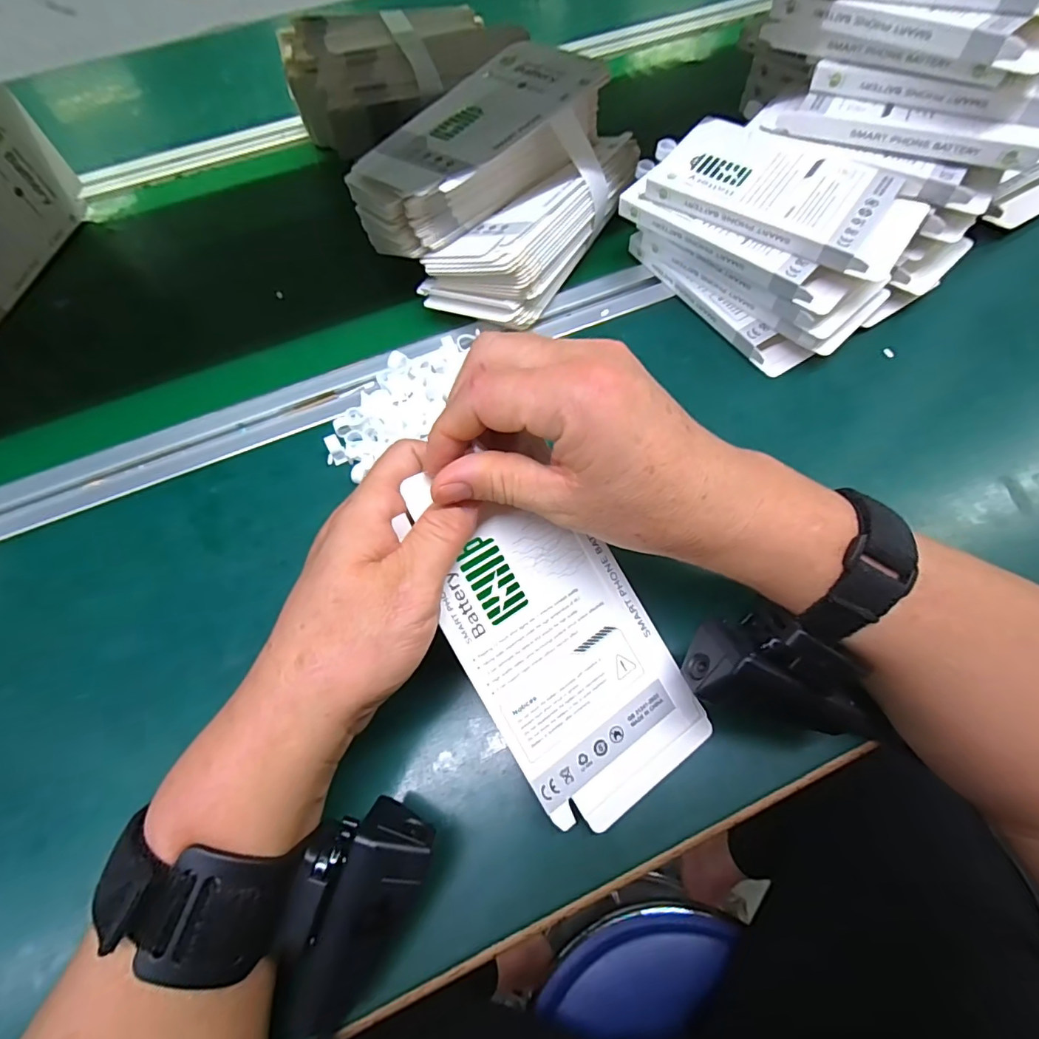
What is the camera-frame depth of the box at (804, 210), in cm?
30.9
